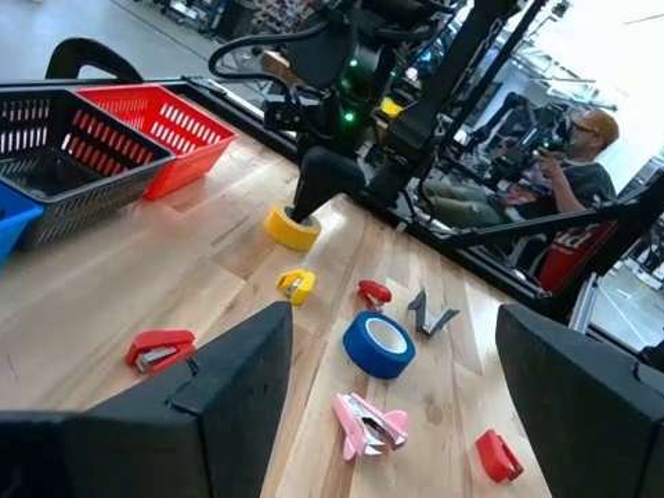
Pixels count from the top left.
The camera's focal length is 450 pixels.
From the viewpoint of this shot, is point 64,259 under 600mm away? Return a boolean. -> True
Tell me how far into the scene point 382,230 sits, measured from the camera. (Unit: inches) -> About 27.9in
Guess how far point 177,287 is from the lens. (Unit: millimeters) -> About 355mm
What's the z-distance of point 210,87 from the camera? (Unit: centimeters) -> About 78.1cm
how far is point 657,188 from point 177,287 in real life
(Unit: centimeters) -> About 71.2cm
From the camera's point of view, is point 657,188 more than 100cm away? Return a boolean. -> False
